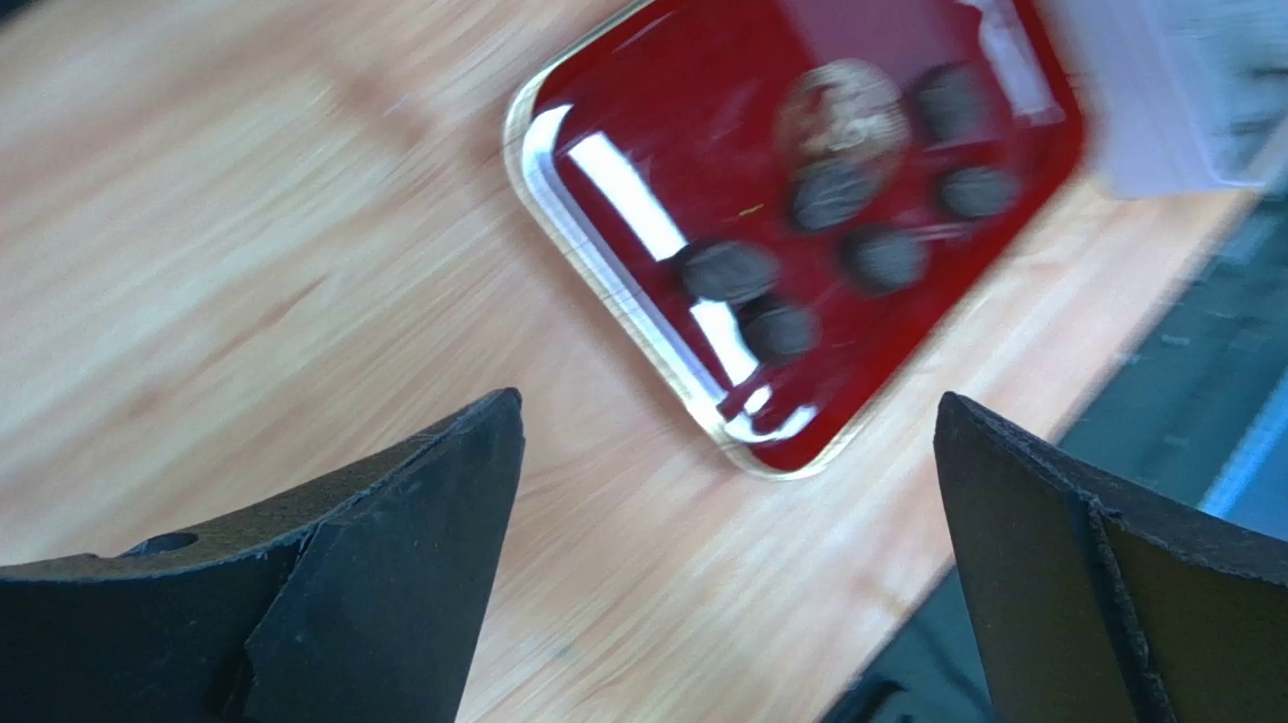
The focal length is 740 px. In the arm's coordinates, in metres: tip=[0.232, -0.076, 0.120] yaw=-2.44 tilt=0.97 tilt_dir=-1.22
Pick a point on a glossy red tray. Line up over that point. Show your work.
Glossy red tray: at (712, 96)
Going straight down, the gripper lands at: (579, 378)
Gap right in the picture ~ 0.047 m
Gap up in the picture ~ 0.102 m
Picture right, in the arm's axes = (cos(yaw), sin(yaw)) = (cos(-2.44), sin(-2.44)) = (-0.764, -0.645)
Picture up, in the arm's axes = (-sin(yaw), cos(yaw)) = (0.645, -0.764)
Move = gap right * picture right + gap up * picture up = 0.047 * (-0.764, -0.645) + 0.102 * (0.645, -0.764) = (0.030, -0.108) m
New position = tip + move = (0.232, -0.076) + (0.030, -0.108) = (0.262, -0.184) m
Distance to move = sqrt(0.030**2 + (-0.108)**2) = 0.112 m
Lined up before moving (within 0.02 m)? 0.112 >= 0.02, so no
